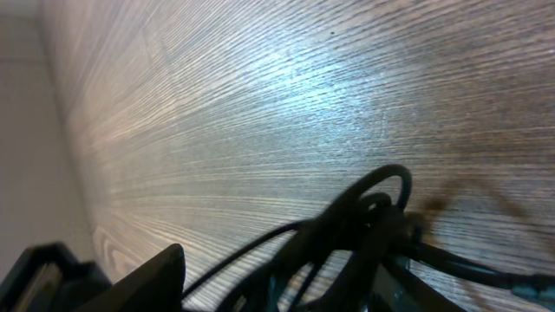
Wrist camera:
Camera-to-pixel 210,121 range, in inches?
It's about 9.4 inches away.
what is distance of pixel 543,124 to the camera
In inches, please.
3.7 inches or so.
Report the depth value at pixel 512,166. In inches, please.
4.0 inches, roughly.
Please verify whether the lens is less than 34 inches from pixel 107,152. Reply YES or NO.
YES
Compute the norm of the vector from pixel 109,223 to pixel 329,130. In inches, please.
Approximately 23.0 inches.
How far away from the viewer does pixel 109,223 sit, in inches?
About 22.8 inches.
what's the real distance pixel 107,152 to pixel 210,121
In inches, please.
roughly 13.5 inches
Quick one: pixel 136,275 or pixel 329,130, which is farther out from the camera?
Pixel 329,130 is deeper.
